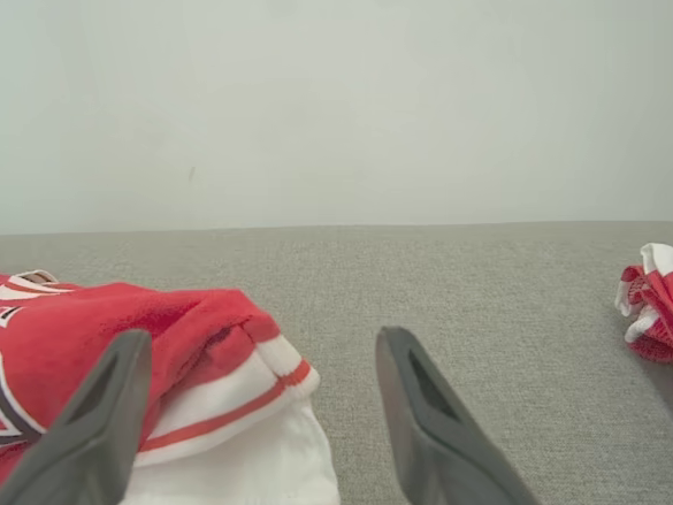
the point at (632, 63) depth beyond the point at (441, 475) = 0.502 m
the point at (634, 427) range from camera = 0.254 m
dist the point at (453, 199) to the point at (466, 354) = 0.356 m
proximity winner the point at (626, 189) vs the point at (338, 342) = the point at (338, 342)
